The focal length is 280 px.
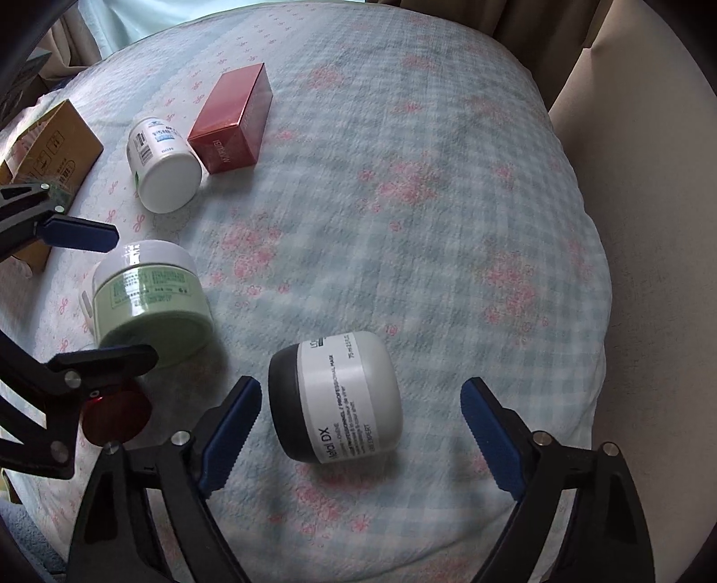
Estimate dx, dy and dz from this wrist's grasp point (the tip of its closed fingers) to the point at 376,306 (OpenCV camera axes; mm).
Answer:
(9, -37, 17)

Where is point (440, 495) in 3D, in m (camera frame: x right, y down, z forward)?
(0.045, 0.102, 0.119)

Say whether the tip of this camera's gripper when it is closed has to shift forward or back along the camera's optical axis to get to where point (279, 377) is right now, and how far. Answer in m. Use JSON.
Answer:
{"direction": "back", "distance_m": 0.033}

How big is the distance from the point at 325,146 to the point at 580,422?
26.7 cm

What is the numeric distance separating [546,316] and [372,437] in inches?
5.43

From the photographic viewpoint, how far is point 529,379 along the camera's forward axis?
0.456ft

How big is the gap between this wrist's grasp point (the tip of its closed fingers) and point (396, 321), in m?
0.04

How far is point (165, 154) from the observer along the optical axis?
0.12 metres

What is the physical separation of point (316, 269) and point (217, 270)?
0.06 metres

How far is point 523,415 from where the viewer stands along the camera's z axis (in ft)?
0.43

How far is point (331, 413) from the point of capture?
88 mm

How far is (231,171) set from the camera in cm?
16.7

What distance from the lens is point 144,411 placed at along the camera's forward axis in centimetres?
11.7

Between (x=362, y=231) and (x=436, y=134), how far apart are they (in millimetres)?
111

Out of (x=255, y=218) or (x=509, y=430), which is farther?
(x=255, y=218)

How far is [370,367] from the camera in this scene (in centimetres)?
9.6

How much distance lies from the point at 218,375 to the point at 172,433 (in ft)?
0.17

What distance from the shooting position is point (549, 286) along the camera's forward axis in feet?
0.51

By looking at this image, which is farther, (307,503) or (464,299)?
(464,299)

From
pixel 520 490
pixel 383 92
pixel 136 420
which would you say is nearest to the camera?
pixel 520 490

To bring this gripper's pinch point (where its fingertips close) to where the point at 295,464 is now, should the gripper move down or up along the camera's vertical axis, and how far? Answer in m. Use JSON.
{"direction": "down", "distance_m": 0.044}

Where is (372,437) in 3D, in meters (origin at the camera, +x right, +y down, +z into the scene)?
(0.005, 0.047, 0.091)

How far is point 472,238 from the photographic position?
158mm

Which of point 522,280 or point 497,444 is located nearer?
point 497,444

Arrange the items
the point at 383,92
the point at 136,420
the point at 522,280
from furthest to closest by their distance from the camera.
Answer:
the point at 383,92, the point at 522,280, the point at 136,420

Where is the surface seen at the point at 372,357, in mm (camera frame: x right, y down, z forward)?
(5, 18, 98)

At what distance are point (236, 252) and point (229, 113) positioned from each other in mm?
99
